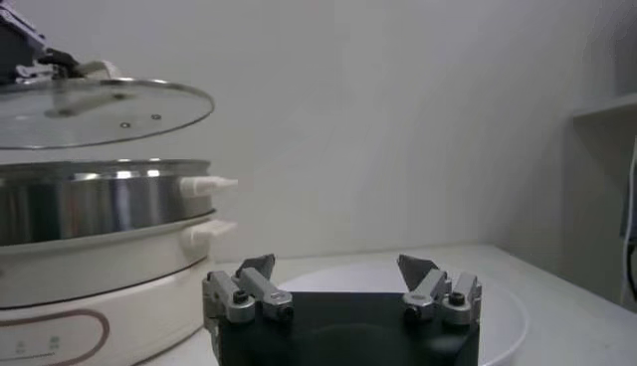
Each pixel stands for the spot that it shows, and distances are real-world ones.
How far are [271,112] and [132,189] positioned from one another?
43.8 centimetres

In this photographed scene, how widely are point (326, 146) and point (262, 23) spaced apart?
1.015 ft

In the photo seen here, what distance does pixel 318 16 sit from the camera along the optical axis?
28.37 inches

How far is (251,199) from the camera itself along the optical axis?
748 mm

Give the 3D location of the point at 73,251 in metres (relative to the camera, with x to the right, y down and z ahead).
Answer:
(-0.240, 0.064, 0.311)

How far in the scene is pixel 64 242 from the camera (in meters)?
0.302

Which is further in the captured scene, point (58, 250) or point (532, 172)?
point (532, 172)

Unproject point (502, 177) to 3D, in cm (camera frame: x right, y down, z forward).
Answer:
(42.0, -1.6, 75.6)

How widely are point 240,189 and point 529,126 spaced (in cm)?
68.3

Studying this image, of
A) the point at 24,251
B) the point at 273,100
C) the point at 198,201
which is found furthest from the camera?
the point at 273,100

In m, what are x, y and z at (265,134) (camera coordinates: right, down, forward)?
(-0.129, -0.112, 0.738)

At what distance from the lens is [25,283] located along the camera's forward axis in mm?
303

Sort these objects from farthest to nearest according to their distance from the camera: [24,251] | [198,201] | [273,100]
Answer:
[273,100] → [198,201] → [24,251]

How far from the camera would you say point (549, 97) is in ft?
2.449

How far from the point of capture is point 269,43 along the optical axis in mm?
725

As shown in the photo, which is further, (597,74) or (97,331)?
(597,74)

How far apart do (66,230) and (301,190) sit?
0.481 metres

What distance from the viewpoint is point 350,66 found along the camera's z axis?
0.729m

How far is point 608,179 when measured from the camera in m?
0.766

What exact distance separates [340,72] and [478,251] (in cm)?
49.5

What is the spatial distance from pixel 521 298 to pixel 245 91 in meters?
0.648

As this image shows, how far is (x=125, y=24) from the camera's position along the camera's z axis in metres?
0.725

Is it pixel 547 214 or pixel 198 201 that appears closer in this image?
pixel 198 201
